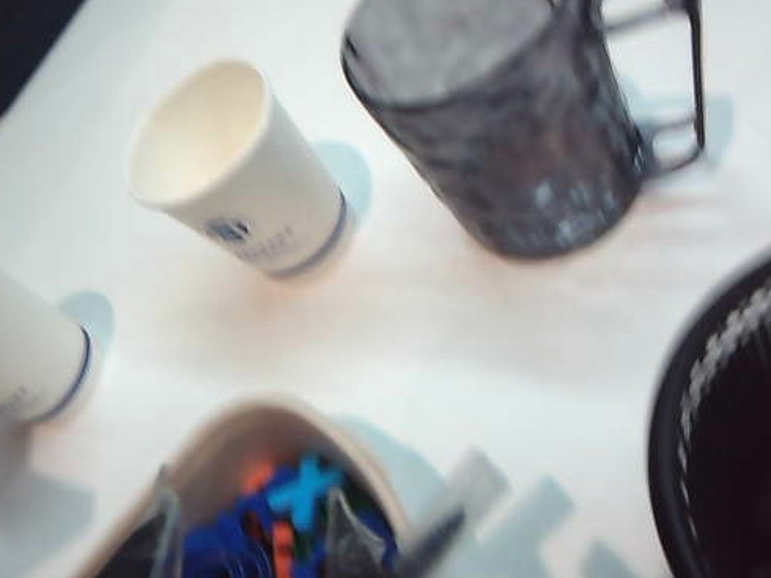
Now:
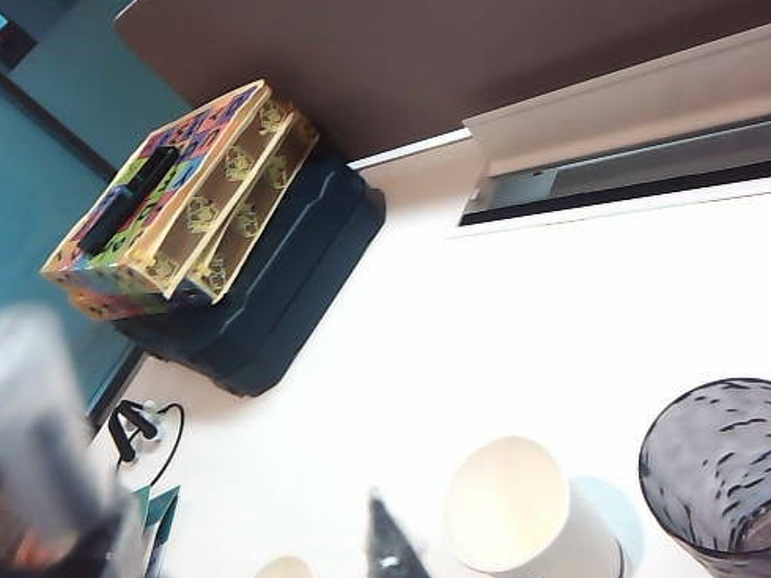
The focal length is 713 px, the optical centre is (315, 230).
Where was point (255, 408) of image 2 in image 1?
out of view
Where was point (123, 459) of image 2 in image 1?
out of view
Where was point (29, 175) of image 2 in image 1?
out of view
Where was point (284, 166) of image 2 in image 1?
out of view
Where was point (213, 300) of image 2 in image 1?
out of view
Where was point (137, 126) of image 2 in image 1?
out of view
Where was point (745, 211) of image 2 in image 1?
out of view
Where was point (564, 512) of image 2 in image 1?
[259, 123]
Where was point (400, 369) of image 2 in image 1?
[140, 74]
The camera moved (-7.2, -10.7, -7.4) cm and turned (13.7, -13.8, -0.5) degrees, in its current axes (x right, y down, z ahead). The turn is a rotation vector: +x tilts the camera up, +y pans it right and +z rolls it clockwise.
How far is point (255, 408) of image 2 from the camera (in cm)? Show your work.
Same point in image 1: out of view, so can't triangulate
Estimated depth ≈ 74.9 cm
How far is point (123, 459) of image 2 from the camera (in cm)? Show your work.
Same point in image 1: out of view, so can't triangulate
Estimated depth ≈ 85.4 cm
